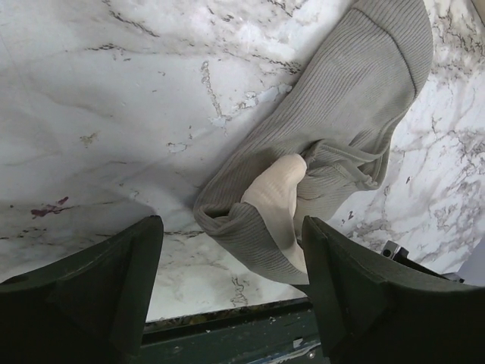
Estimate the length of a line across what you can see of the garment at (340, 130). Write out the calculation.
Physical size ≈ 15.9 cm
Edges: (237, 258), (429, 22)
Size in pixels = sqrt((429 - 237)^2 + (258 - 22)^2) = 304 px
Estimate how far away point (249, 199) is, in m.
0.136
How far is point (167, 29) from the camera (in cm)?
11.3
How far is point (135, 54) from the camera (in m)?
0.112
